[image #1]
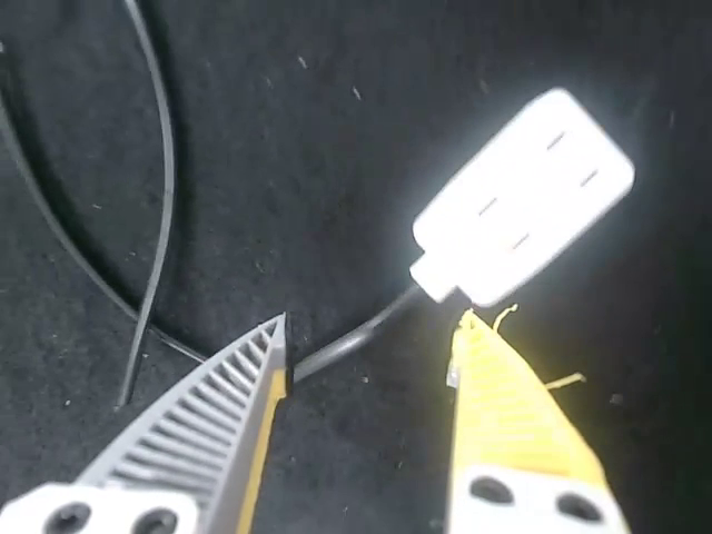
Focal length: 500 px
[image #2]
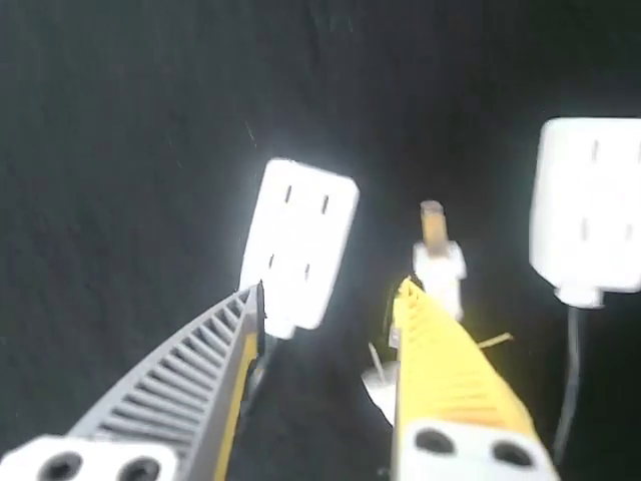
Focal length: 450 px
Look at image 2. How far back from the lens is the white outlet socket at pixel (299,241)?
It's roughly 15.0 centimetres from the lens.

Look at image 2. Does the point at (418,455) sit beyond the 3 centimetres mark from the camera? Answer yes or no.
Yes

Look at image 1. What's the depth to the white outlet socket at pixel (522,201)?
Around 12.6 centimetres.

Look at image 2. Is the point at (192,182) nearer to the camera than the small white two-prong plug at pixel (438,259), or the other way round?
I'd say the small white two-prong plug at pixel (438,259).

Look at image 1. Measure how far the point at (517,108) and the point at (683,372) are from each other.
Best guess: 9.0 centimetres.

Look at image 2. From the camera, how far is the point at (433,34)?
Roughly 13.4 centimetres.

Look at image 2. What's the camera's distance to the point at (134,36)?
It's about 15.4 centimetres away.

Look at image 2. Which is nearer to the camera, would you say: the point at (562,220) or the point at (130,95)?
The point at (562,220) is closest.

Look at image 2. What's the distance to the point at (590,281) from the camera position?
The depth is 12.2 centimetres.

